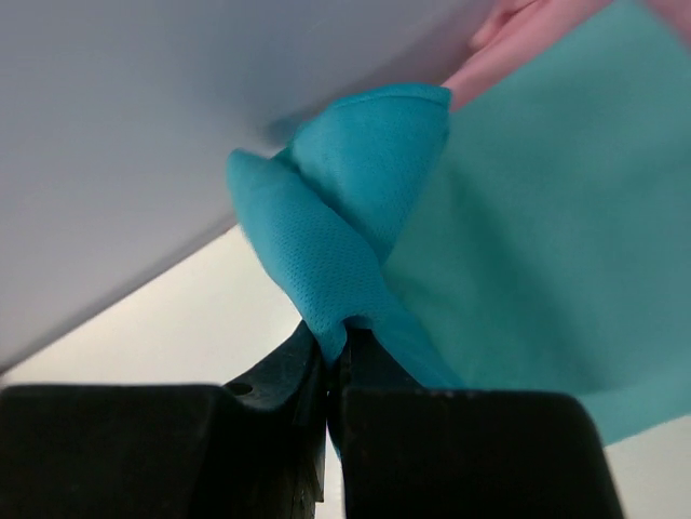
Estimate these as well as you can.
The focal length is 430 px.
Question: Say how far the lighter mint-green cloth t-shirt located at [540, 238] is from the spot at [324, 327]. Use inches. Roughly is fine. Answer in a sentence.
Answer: It's about 6 inches.

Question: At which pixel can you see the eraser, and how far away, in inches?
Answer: I can't find the eraser in this picture.

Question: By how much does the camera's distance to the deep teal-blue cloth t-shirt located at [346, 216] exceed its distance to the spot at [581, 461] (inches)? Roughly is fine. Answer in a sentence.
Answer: The deep teal-blue cloth t-shirt located at [346, 216] is farther by 5 inches.

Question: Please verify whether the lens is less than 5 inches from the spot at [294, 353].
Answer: yes

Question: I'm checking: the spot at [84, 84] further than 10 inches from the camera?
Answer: no

